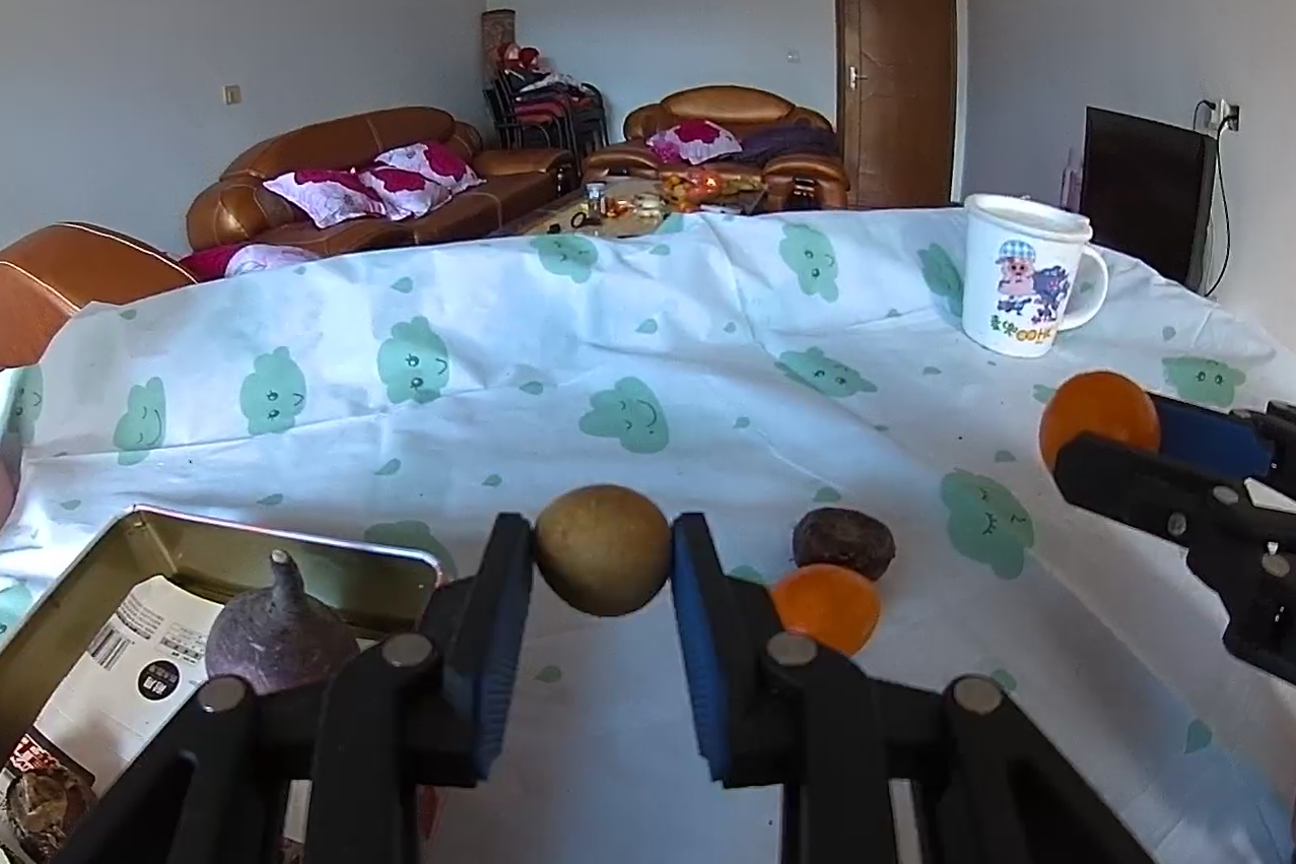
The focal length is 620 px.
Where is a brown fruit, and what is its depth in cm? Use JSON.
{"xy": [603, 540], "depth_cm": 11.0}
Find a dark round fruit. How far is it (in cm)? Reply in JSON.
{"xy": [833, 535], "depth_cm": 20.1}
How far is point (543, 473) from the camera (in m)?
0.283
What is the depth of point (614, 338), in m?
0.394
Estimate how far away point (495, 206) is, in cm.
286.0
